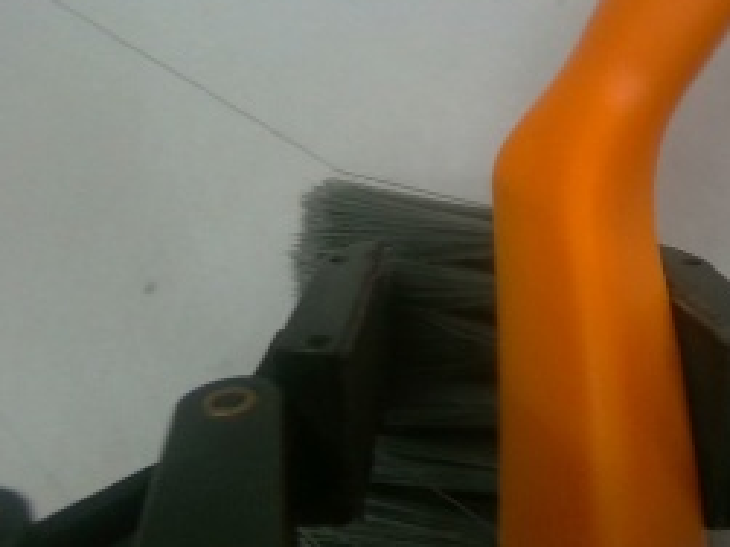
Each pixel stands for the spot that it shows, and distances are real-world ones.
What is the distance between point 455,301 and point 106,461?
0.090m

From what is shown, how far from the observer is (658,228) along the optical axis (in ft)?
0.376

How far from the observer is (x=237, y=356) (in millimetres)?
143

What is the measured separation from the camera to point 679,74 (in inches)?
3.43

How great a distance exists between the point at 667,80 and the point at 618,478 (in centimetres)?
5.7

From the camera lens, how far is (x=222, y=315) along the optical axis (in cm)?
14.8

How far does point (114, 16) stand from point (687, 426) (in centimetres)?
19.2

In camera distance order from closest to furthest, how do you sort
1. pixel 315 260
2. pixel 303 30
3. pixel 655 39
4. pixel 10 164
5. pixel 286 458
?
pixel 286 458, pixel 655 39, pixel 315 260, pixel 303 30, pixel 10 164

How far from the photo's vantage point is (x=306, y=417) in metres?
0.074

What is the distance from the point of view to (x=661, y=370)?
0.073 meters

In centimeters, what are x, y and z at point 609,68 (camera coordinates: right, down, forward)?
(3.6, -3.0, 8.7)

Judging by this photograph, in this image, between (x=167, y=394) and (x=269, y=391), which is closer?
(x=269, y=391)

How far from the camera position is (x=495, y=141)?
13.4 cm

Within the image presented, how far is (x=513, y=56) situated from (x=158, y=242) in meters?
0.095

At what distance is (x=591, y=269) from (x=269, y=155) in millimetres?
99

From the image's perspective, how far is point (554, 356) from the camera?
0.243ft

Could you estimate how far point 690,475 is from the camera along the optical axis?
0.070 meters

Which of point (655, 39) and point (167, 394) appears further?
point (167, 394)

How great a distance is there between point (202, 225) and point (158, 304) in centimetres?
2.1

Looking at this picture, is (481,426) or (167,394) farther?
(167,394)

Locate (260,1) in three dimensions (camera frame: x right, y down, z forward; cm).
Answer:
(-2.8, -7.4, 17.5)

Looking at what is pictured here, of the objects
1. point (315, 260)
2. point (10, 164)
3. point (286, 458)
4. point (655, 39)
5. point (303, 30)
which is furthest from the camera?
point (10, 164)

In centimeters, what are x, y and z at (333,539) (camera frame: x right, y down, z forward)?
(-0.5, 4.2, 10.3)
